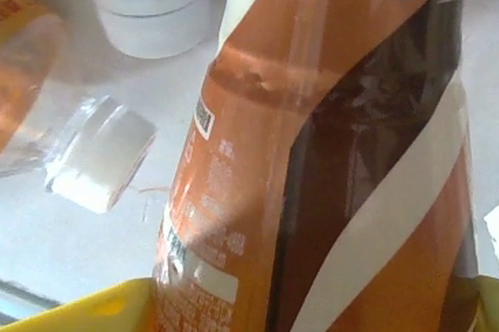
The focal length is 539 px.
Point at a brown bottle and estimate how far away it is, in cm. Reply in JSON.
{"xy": [323, 133], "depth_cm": 6.4}
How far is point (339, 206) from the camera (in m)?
0.065
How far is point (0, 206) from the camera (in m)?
0.205
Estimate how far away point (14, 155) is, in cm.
14.5
